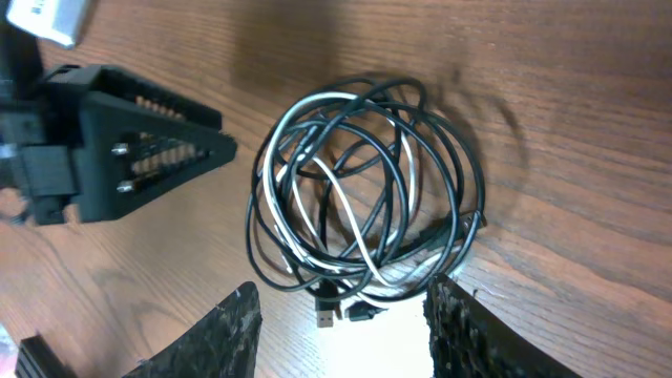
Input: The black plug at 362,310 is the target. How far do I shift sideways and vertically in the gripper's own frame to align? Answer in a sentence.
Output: Go 0.021 metres right and 0.116 metres down.
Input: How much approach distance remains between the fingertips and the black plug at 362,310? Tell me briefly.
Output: Roughly 0.120 metres ahead of the tips.
